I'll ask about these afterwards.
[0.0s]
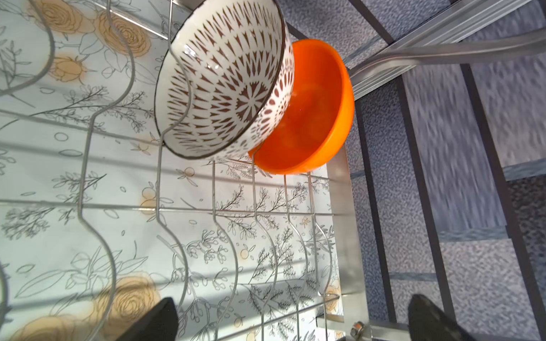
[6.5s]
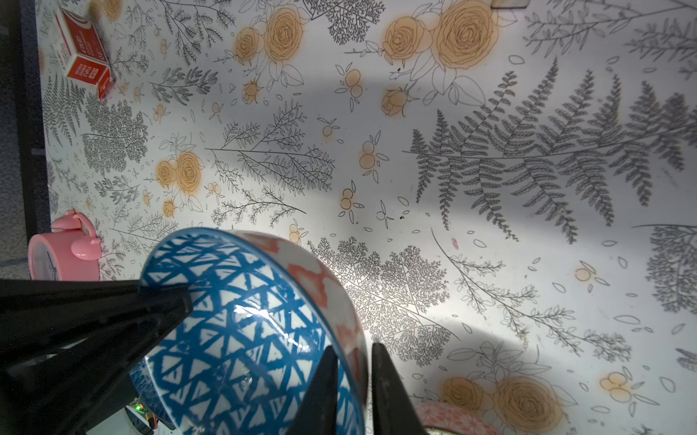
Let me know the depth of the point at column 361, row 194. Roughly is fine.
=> The camera is separated from the point at column 361, row 194 by 20 cm.
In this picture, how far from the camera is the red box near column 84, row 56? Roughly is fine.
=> The camera depth at the red box near column 84, row 56 is 29 cm.
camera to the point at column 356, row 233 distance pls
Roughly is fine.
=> The estimated depth of the point at column 356, row 233 from the camera is 20 cm.
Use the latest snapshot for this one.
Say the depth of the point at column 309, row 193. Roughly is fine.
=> The point at column 309, row 193 sits 22 cm from the camera.
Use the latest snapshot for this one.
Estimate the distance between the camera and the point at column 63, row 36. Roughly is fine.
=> Relative to the camera, the point at column 63, row 36 sits at a depth of 28 cm.
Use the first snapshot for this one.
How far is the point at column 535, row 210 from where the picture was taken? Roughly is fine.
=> The point at column 535, row 210 has a depth from the camera of 26 cm.
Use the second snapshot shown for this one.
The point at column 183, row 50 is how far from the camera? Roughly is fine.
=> The point at column 183, row 50 is at a depth of 26 cm.
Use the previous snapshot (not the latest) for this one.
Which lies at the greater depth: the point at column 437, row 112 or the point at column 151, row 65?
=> When the point at column 437, row 112 and the point at column 151, row 65 are compared by camera distance, the farther is the point at column 437, row 112.
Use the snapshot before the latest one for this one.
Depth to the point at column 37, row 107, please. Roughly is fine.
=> The camera's distance to the point at column 37, row 107 comes out to 17 cm.
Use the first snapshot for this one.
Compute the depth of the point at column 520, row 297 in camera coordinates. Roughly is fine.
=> The distance between the lens and the point at column 520, row 297 is 26 cm.
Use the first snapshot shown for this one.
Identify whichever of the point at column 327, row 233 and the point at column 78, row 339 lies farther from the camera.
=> Of the point at column 327, row 233 and the point at column 78, row 339, the camera is farther from the point at column 327, row 233.
